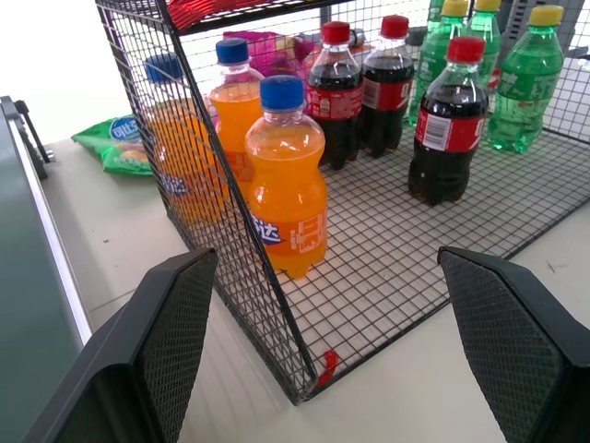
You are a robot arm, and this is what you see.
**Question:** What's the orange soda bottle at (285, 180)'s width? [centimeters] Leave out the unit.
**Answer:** 5.0

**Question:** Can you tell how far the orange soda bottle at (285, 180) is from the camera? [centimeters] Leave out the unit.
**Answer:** 24.8

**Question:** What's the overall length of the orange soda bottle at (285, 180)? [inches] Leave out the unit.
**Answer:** 5.8

